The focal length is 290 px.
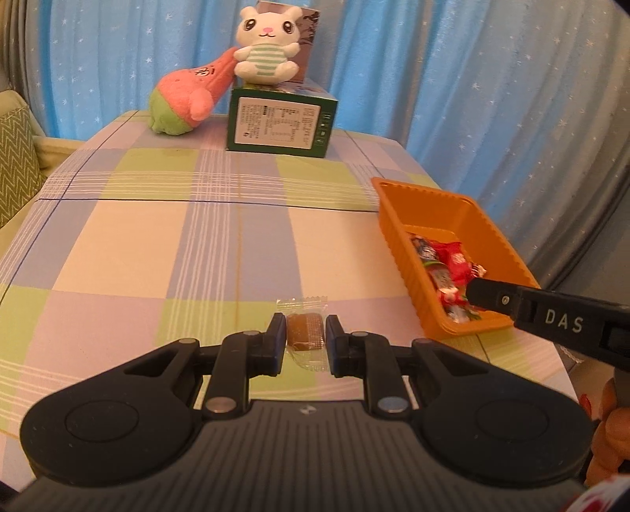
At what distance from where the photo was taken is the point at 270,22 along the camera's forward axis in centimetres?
42.9

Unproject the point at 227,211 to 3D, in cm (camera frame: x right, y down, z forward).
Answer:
(-11.1, -5.3, 40.0)

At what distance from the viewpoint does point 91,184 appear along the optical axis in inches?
14.90

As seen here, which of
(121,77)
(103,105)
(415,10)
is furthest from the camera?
(103,105)

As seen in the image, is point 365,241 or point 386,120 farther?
point 386,120

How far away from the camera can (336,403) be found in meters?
0.061

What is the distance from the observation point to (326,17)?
58.5 centimetres

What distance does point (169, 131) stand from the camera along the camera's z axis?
53.2 cm

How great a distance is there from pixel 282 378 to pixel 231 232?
7.92 inches

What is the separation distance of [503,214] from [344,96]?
0.768 metres

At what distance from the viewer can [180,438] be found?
4.6 cm

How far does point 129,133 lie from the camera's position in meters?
0.528

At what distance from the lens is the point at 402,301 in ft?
1.132

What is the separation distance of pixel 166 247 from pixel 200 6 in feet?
2.605

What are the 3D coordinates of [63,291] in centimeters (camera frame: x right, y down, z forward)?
(-27.0, 4.6, 24.1)

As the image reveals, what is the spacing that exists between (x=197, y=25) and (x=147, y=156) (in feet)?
1.779

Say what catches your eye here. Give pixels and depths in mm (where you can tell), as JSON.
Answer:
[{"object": "pink plush", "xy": [187, 99], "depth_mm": 494}, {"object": "white bunny plush", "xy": [266, 49], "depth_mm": 450}, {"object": "green box", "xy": [282, 124], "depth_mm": 522}, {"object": "clear wrapper", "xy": [304, 334]}, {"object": "tray", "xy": [433, 205], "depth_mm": 462}]
